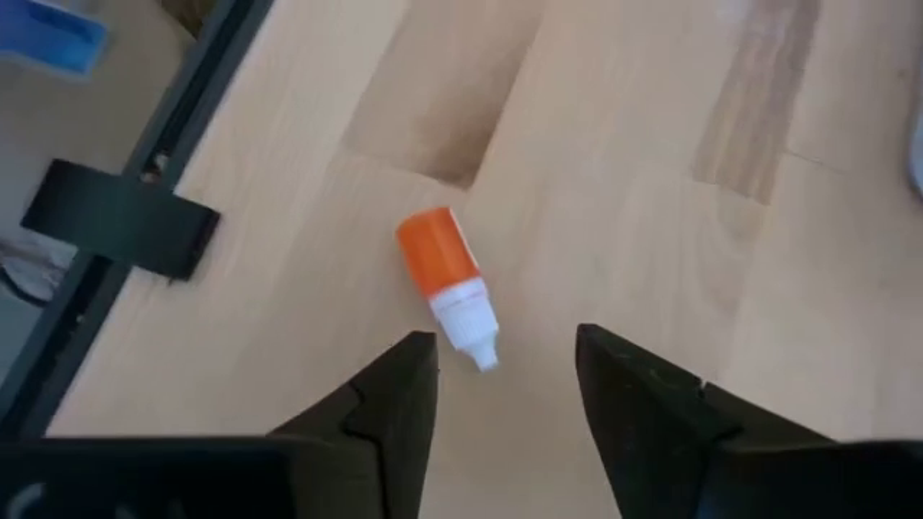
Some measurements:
Hand cam up/down from the tool axis for the orange cap at [434, 245]: Up.
fingertip advance needed to reach the orange cap at [434, 245]: 4 centimetres.
the white cap at [459, 304] distance from lens: 14 centimetres.
left/right shift for the orange cap at [434, 245]: 2 centimetres to the left.
